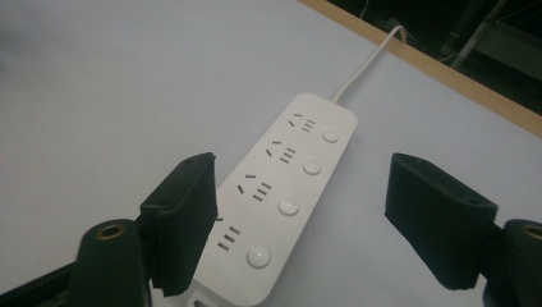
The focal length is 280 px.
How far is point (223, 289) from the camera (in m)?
0.16
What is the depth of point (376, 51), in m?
0.40
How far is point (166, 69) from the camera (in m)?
0.33
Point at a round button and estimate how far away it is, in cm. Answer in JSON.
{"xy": [258, 256], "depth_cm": 17.3}
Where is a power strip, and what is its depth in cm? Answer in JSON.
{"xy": [270, 192], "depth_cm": 20.6}
